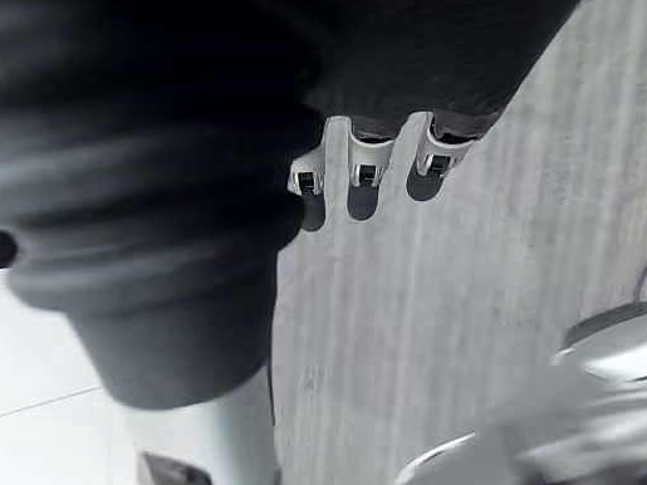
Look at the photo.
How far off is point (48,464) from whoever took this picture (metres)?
Depth: 1.080 m.

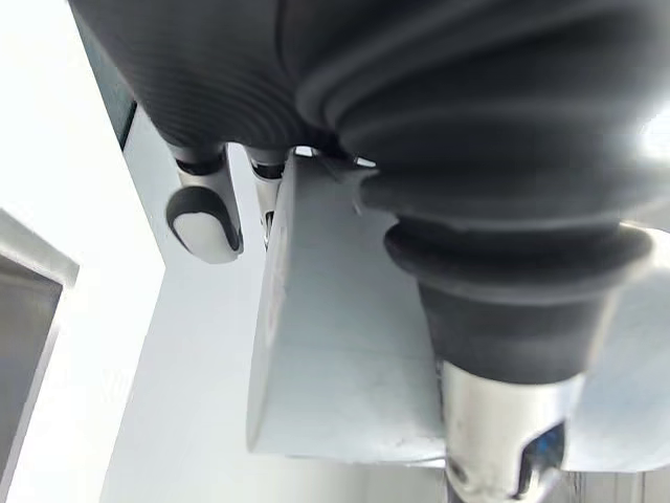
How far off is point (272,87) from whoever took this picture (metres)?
Depth: 0.069 m.

